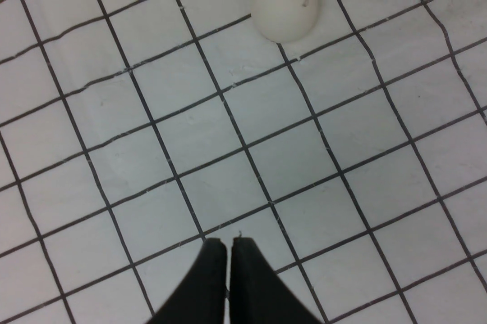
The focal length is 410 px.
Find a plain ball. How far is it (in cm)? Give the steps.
Pixel: (282, 17)
Edges: (253, 21), (315, 21)
Size in pixels = 315 - 253 = 62 px
Actual size ~ 4.0 cm
Distance = focal length * actual size / size in pixels = 410 * 4.0 / 62 = 26.5 cm
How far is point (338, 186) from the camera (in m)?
0.26
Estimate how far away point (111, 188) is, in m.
0.27
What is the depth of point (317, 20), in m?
0.27
